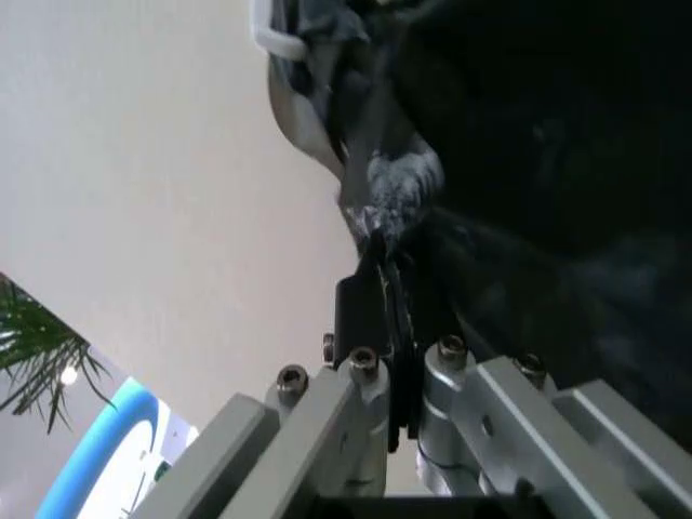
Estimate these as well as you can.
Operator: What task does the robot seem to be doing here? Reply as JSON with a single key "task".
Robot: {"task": "gripping and handling a black plastic bag"}
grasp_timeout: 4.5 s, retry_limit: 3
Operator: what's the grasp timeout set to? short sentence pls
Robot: The grasp timeout is set to 4.5 s.
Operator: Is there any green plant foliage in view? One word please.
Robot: Yes
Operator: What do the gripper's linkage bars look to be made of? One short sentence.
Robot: They look like grey metal, probably aluminium.
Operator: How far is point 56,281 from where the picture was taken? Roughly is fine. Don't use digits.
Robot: Fifty-five centimetres
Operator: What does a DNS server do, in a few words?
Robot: Translates domain names to IP addresses
